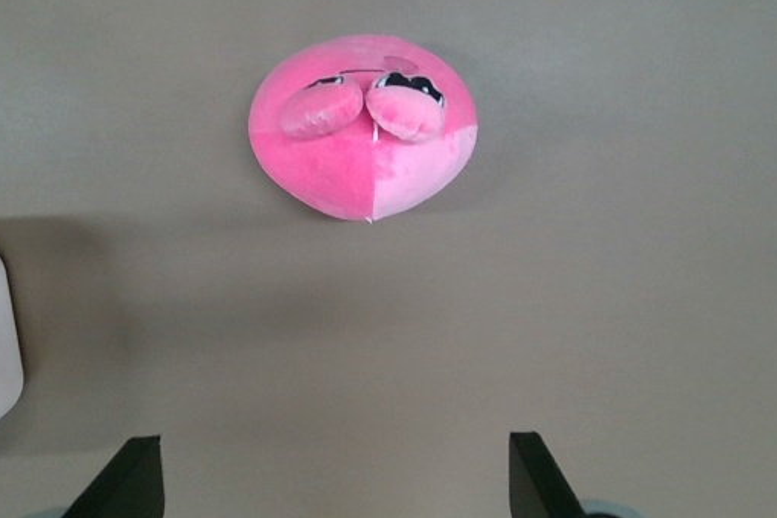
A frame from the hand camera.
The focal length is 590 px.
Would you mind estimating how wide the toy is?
18.2 centimetres
